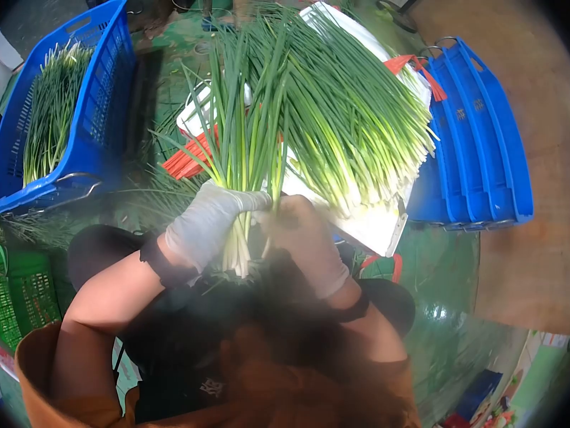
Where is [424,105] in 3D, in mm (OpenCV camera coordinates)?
(407, -312, 485)

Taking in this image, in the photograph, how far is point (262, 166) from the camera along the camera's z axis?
0.27 m

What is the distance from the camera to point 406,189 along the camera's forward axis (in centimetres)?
37.7

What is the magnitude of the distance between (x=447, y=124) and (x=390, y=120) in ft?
1.05

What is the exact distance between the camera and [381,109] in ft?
1.29

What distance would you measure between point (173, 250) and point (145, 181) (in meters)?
0.57

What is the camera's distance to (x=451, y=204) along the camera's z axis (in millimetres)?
527

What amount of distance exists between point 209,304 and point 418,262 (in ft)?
3.01

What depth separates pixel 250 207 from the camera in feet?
0.80

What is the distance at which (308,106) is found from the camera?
33.8 cm

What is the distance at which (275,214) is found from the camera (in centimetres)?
27.1

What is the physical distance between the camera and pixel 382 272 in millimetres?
796

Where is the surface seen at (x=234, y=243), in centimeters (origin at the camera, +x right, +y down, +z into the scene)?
(-6.2, 3.6, 26.5)

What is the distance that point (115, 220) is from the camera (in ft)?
1.93

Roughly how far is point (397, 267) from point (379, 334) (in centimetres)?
64.5

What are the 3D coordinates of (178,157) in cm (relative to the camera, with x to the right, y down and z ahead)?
(-15.9, -8.6, 29.3)
